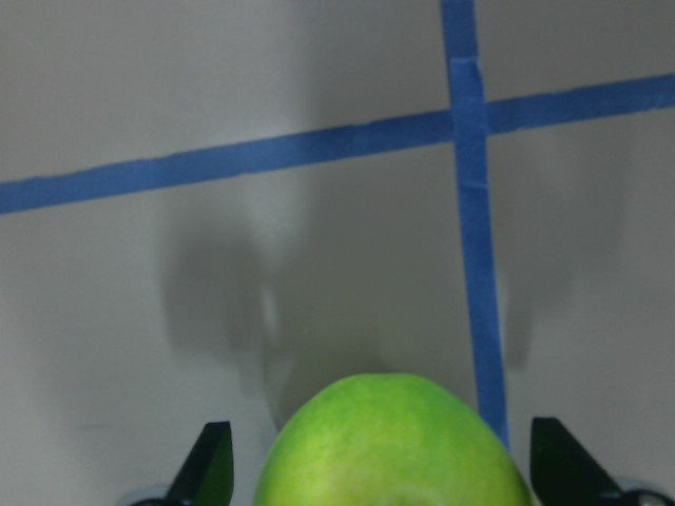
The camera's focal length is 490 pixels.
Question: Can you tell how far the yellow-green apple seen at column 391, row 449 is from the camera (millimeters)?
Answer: roughly 128mm

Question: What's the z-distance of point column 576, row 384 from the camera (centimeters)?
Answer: roughly 17.9cm

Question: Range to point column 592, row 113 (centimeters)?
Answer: roughly 15.3cm

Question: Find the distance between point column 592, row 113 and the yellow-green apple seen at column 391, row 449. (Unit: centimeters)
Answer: roughly 11.8cm

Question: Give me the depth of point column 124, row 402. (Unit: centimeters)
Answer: roughly 17.8cm

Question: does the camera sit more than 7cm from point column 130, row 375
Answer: yes

